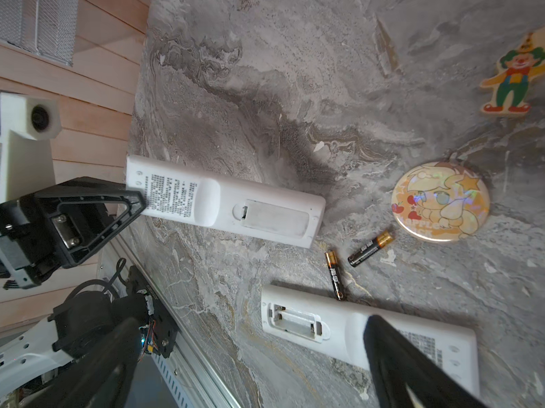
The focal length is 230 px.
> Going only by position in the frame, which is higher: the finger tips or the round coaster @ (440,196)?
the round coaster @ (440,196)
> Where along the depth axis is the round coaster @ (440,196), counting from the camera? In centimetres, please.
17.0 centimeters
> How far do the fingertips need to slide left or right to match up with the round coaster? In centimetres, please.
right by 14.5 centimeters
